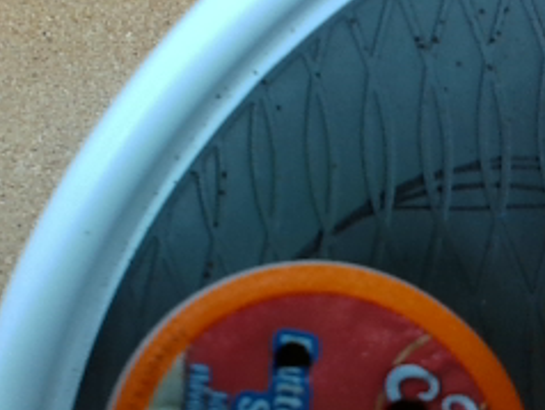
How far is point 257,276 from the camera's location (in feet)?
0.269

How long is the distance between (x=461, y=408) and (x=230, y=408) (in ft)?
0.089

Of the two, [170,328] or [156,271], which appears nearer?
[170,328]

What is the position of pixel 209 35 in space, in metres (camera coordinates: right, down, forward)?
(-0.010, -0.028, 0.115)

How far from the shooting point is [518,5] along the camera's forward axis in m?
0.119

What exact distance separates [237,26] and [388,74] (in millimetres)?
28

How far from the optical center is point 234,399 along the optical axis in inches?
3.34

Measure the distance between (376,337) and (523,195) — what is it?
53 mm

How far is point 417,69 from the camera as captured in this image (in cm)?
12.1

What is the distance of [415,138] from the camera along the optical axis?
12.2cm

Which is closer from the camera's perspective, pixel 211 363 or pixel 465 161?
pixel 211 363

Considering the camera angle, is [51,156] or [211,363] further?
[51,156]

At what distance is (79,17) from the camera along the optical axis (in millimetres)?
306

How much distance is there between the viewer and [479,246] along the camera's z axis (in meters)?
0.123

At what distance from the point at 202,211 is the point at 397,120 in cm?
3.8

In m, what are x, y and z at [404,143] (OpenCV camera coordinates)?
(0.023, -0.011, 0.123)

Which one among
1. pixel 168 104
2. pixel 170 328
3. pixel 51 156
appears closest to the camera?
pixel 170 328

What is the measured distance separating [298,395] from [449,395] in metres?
0.018

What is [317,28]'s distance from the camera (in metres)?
0.122

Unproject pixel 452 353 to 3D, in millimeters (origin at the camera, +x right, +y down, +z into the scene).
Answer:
(21, 17, 81)

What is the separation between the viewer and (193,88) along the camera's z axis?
118 mm

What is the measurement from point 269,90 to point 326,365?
5.6 cm

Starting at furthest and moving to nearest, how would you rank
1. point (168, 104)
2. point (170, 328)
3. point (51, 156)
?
point (51, 156)
point (168, 104)
point (170, 328)
